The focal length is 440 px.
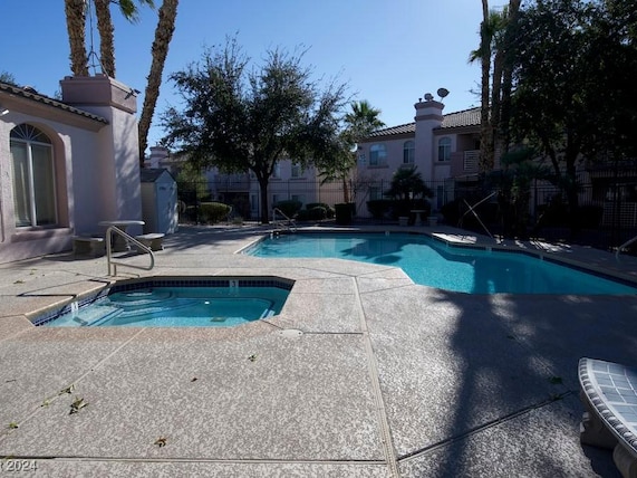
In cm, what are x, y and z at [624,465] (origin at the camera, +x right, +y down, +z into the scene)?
(142, 105, 199)

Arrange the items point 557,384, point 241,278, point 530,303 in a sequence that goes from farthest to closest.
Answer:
point 241,278, point 530,303, point 557,384

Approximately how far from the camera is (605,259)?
376 inches

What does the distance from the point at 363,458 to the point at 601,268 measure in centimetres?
815

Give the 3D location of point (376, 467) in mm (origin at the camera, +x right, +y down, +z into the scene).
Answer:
(302, 1182, 2253)

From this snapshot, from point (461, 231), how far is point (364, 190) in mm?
12042

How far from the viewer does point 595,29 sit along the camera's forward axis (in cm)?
1602

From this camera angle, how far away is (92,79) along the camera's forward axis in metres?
11.6

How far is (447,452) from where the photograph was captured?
7.76ft

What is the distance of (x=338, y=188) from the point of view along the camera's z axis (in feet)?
108

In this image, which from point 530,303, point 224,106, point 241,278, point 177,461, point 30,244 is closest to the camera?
point 177,461

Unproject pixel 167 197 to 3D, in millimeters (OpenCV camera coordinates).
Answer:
(-5169, -1442, 15139)

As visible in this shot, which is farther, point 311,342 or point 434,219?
point 434,219

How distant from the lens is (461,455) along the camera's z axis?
7.68ft

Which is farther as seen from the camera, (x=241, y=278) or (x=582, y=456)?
(x=241, y=278)

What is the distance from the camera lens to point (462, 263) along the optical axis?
37.5 feet

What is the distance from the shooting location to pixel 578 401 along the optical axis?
9.57 feet

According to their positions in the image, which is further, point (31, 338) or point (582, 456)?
point (31, 338)

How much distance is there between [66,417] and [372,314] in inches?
126

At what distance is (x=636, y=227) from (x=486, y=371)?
16535 millimetres

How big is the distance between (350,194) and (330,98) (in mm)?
11089

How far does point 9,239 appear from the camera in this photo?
8.85m

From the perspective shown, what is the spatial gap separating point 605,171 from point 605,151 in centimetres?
110
